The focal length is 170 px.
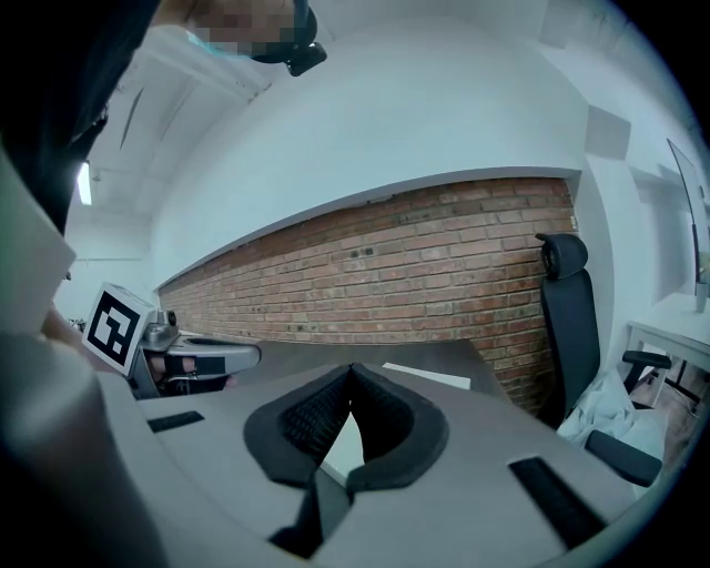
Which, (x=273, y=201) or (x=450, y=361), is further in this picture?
(x=273, y=201)

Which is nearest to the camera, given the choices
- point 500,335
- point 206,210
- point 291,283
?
point 500,335

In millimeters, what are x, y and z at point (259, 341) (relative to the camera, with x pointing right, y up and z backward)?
(-659, -436, -1078)

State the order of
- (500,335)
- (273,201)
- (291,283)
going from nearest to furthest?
(500,335), (273,201), (291,283)

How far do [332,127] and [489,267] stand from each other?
0.979 m

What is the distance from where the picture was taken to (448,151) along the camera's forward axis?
49.4 centimetres

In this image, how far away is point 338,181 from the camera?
2.162 ft

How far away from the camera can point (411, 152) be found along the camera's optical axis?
21.45 inches

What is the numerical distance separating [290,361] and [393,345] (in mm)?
485

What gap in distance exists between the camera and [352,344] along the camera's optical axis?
81.8 centimetres

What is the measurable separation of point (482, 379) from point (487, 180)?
2.591 ft

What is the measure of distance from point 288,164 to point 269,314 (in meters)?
0.900

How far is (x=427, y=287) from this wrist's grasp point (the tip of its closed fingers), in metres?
0.672

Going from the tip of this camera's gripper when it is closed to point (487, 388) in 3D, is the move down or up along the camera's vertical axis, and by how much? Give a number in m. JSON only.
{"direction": "down", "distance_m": 0.232}

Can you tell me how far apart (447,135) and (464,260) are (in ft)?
1.694

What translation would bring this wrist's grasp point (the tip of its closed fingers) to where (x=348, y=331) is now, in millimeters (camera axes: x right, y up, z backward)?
(-3, -203, -718)

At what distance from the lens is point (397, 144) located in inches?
22.00

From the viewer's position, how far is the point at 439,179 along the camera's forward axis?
55.4 cm

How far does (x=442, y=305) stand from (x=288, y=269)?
822 mm

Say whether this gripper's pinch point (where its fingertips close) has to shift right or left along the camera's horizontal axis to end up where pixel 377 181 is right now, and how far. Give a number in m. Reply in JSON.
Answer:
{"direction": "right", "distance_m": 0.113}

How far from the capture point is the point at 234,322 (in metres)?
1.181

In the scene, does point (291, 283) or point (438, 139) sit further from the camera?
point (291, 283)

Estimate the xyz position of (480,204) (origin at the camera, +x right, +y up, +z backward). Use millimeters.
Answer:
(562, 328, -581)

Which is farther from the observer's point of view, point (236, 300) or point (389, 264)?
point (236, 300)

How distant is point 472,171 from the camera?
0.485 metres

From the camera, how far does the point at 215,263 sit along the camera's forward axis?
49.56 inches

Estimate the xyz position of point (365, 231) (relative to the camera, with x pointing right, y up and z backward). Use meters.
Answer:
(0.069, 0.233, -0.773)
